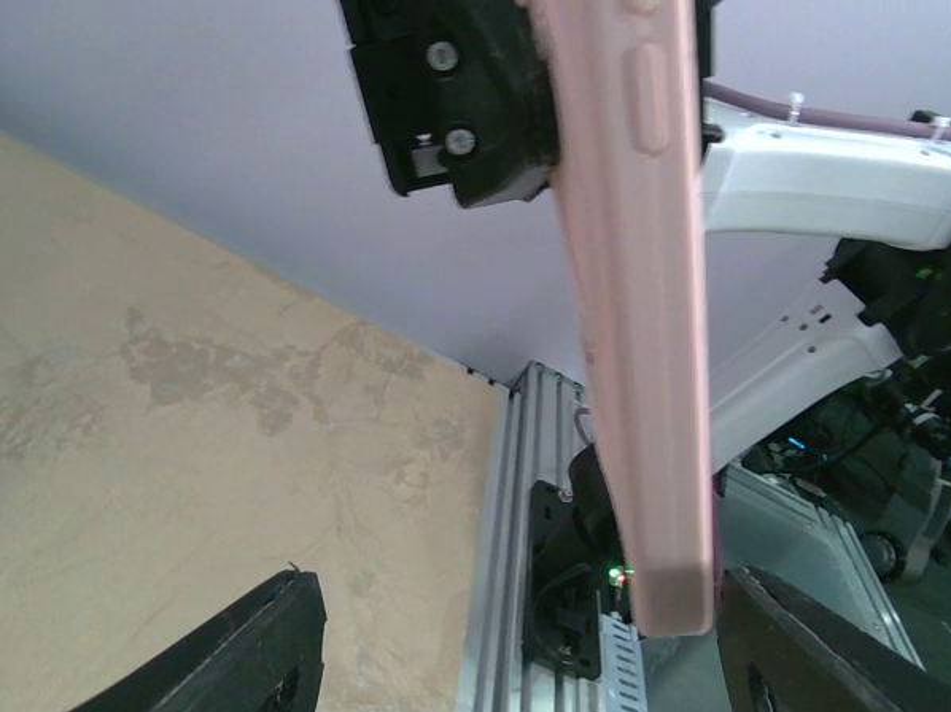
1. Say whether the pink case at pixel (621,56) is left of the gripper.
No
